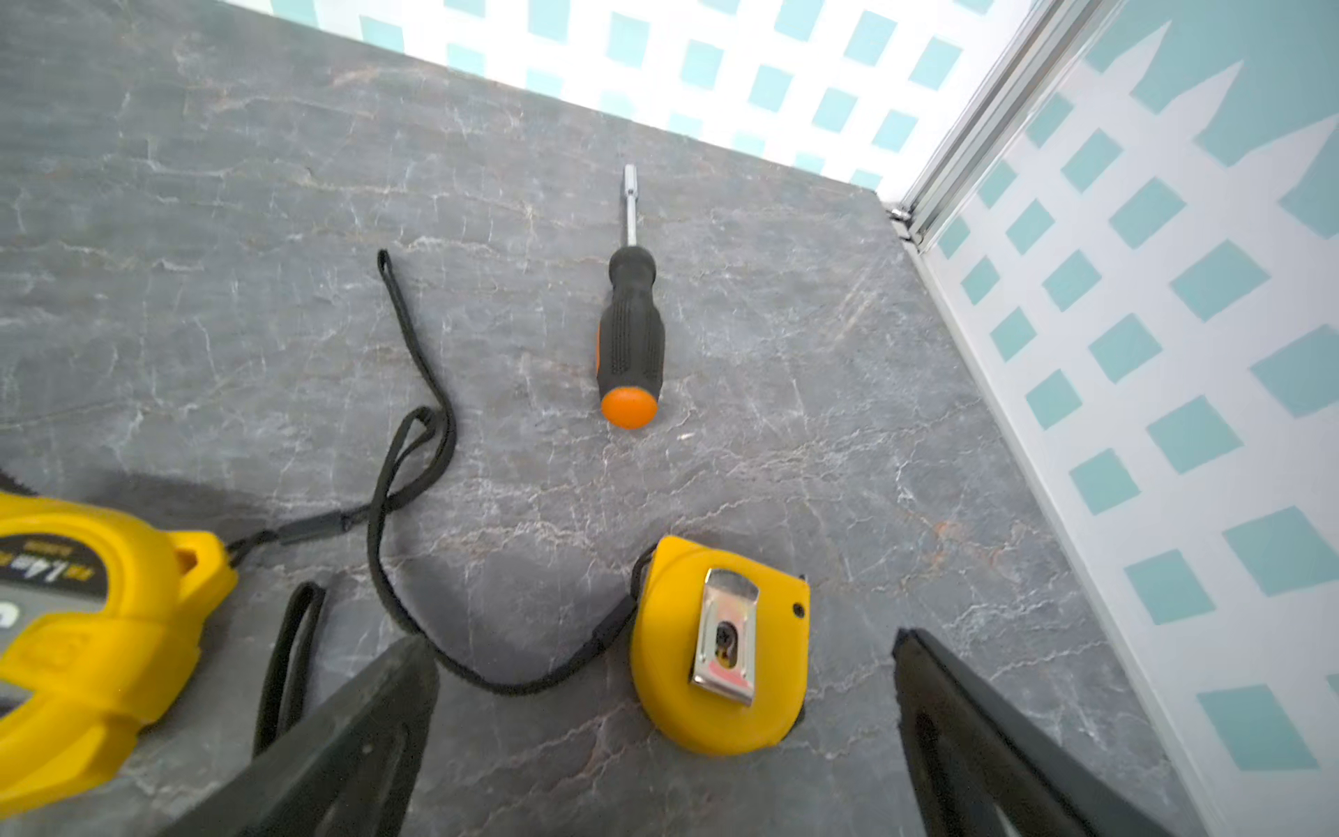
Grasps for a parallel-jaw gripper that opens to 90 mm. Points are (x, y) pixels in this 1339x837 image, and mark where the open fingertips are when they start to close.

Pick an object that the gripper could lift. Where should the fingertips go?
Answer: [[375, 447], [471, 446]]

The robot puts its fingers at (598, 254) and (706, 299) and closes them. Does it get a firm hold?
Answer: No

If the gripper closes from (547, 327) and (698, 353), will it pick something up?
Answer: Yes

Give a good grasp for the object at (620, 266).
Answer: [[573, 333], [676, 354]]

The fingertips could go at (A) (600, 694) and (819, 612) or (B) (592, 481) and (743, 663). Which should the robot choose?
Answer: A

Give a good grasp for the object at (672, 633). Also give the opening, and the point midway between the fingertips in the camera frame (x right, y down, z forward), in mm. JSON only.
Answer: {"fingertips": [[598, 613], [819, 690]], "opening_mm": 78, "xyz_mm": [17, 76, 155]}

